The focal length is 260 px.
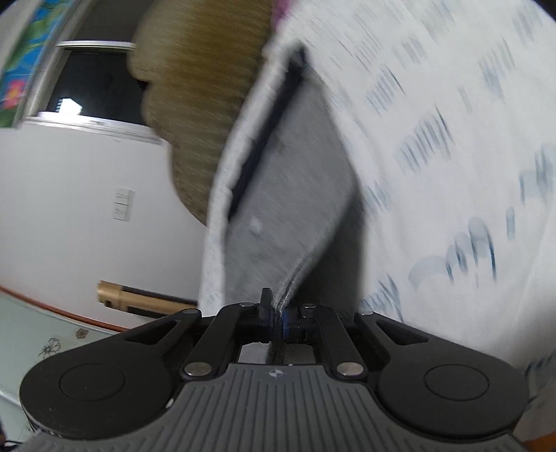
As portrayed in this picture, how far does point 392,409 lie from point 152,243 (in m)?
1.448

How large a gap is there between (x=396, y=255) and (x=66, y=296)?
176.6cm

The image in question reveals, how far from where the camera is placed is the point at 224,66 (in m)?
1.212

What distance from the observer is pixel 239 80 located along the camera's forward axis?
125.4 centimetres

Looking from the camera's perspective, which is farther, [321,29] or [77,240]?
[77,240]

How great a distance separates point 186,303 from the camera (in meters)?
1.248

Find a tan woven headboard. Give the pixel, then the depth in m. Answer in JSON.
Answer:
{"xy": [201, 104], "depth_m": 1.223}

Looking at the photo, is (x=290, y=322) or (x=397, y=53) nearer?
(x=290, y=322)

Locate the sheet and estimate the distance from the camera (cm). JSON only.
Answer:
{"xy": [451, 139], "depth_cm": 11.2}

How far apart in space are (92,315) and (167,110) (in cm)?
128.8

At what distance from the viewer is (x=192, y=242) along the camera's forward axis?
1.365 m

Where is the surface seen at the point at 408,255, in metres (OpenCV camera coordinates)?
(0.076, 0.013, 0.134)

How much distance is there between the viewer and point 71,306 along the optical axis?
1204 millimetres

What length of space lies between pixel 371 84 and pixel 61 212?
1.610 meters

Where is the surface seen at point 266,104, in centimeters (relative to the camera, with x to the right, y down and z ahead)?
(-2.2, -32.3, 59.9)

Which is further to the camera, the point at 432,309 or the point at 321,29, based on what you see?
the point at 321,29

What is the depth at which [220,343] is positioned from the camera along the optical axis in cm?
6.8

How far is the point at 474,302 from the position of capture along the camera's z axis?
0.088 metres

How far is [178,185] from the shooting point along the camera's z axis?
4.190 ft
